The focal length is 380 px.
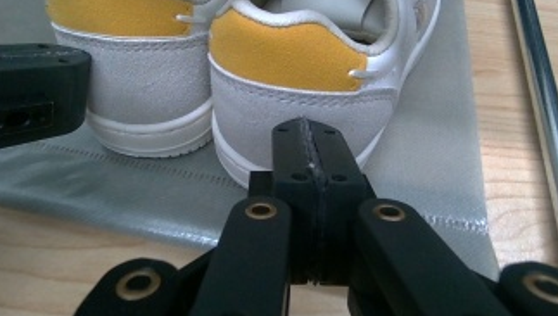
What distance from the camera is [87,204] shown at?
5.35 inches

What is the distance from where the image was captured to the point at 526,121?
0.162m

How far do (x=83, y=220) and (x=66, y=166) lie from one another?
26mm

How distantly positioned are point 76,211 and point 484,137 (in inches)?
6.43

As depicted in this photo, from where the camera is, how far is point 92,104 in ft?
0.426

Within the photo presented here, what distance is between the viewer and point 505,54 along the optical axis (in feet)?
0.600

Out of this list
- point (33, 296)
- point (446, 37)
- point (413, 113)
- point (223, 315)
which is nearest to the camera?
point (223, 315)

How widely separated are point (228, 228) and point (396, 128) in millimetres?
111

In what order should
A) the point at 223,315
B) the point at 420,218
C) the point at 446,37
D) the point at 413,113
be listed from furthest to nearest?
1. the point at 446,37
2. the point at 413,113
3. the point at 420,218
4. the point at 223,315

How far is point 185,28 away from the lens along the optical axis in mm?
116

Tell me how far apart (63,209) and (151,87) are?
0.057 meters

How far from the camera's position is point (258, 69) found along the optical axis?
0.296 ft

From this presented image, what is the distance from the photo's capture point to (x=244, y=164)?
0.117m

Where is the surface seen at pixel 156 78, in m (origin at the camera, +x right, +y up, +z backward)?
(-0.041, 0.027, -0.124)

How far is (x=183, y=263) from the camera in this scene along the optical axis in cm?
13.2

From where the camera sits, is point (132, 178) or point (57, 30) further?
point (132, 178)

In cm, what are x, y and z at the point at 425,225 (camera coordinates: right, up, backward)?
(2.7, -1.2, -7.0)

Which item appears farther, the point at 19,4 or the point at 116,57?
the point at 19,4

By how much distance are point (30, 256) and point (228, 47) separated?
0.351ft

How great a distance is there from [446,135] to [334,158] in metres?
0.092

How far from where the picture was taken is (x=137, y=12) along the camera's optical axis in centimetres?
11.0

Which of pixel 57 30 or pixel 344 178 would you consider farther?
pixel 57 30

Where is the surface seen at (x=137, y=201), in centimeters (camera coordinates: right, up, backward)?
(-5.2, -1.6, -13.8)
